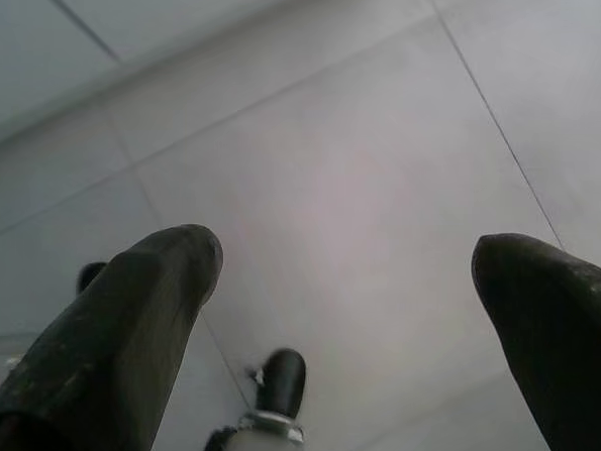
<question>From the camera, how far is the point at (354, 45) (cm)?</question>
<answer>approximately 67 cm</answer>
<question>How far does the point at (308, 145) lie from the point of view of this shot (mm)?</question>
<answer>approximately 661 mm</answer>
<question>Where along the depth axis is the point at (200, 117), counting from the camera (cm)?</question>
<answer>approximately 66 cm</answer>
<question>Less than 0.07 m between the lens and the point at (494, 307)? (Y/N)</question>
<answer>N</answer>
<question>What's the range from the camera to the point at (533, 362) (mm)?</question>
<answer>approximately 79 mm</answer>
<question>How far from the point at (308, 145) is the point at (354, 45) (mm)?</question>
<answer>approximately 186 mm</answer>
